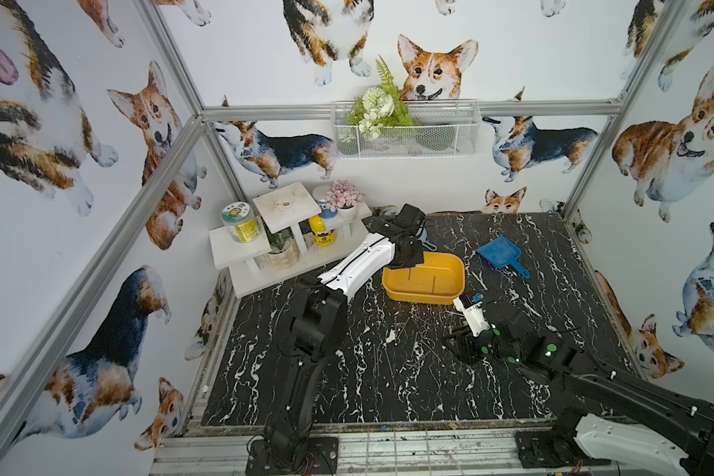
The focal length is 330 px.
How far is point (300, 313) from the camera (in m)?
0.577
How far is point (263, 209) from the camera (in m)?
0.951
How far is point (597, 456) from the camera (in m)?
0.620
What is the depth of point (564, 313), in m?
0.985
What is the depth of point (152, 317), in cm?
75.7
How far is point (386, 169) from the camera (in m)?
1.126
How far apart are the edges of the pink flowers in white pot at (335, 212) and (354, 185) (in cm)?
9.4
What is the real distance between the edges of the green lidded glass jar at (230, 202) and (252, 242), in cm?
12.5
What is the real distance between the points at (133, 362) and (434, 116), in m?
0.928
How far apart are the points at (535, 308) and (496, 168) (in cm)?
47.6
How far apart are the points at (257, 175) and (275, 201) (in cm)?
22.5
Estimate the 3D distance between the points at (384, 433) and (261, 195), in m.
0.726
